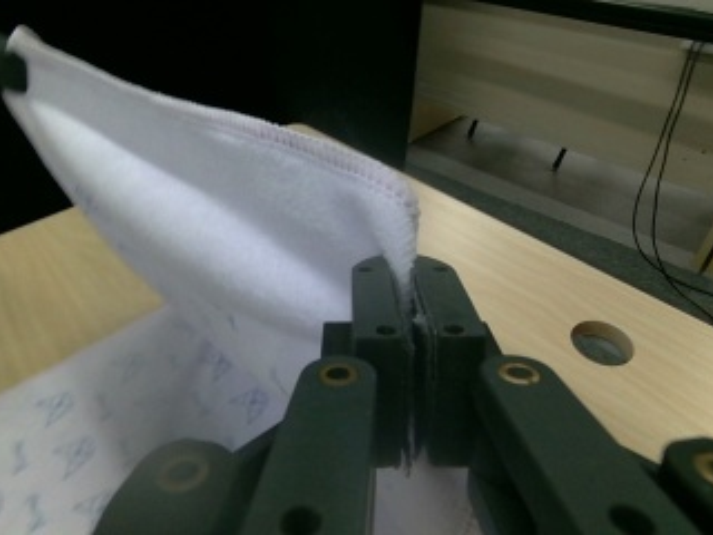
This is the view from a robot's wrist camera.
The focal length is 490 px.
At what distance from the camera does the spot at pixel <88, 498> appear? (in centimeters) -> 32.4
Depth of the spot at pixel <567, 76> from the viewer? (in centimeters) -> 140.6
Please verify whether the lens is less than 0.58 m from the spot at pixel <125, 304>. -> yes
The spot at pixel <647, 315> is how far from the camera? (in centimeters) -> 43.0
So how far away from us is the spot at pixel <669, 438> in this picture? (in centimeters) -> 34.2
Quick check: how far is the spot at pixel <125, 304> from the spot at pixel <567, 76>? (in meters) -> 1.391
